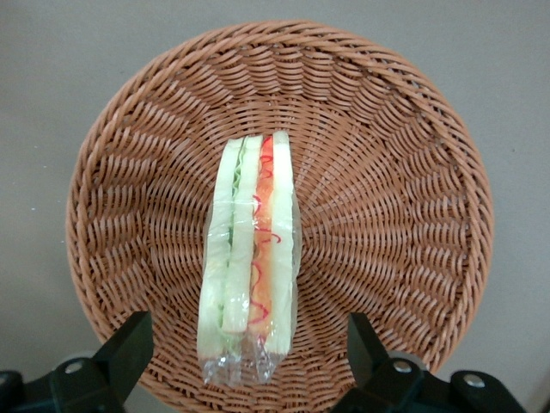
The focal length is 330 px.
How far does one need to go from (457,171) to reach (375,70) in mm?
85

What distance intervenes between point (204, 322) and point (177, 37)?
8.61 inches

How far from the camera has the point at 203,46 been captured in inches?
8.26

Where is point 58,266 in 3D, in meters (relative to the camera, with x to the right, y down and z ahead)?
(-0.193, 0.049, 0.292)

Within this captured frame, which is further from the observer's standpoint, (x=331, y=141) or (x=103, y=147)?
(x=331, y=141)

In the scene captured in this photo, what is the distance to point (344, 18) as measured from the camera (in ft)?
0.84

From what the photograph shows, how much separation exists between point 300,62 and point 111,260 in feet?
0.66

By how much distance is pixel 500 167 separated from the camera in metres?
0.27

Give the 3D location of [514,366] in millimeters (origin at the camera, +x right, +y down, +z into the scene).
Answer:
(212, 139, 297)

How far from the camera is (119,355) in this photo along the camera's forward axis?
117mm

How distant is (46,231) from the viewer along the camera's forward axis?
288 mm

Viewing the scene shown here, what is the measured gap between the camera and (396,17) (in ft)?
0.84

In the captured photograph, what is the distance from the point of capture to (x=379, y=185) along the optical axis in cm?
26.0

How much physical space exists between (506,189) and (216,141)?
0.789 feet

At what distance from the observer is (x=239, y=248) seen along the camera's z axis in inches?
7.13

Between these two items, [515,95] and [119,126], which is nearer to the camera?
[119,126]

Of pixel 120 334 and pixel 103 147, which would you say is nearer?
pixel 120 334

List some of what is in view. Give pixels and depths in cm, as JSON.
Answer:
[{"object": "reddish-brown wicker basket", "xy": [404, 198], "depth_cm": 26.4}, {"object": "sandwich", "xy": [250, 258], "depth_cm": 17.8}]
